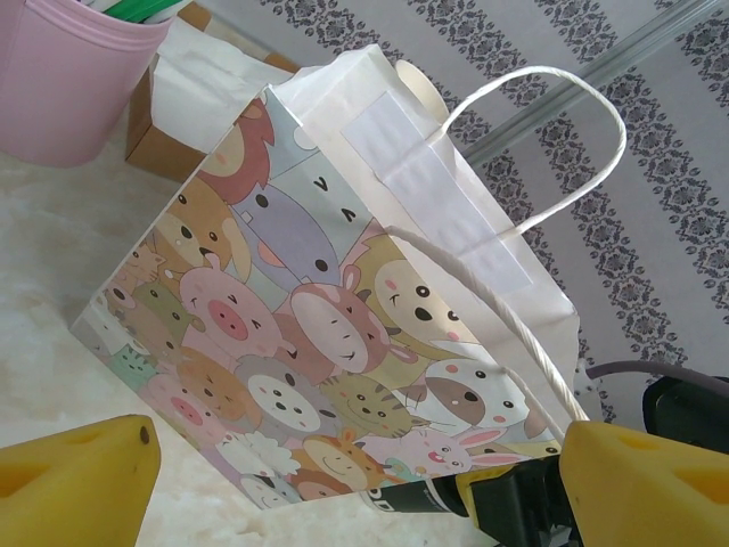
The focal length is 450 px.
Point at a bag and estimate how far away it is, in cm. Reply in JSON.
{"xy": [297, 339], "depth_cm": 22.4}
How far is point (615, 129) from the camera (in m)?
0.83
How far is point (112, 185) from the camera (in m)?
0.40
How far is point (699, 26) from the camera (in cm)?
75.9
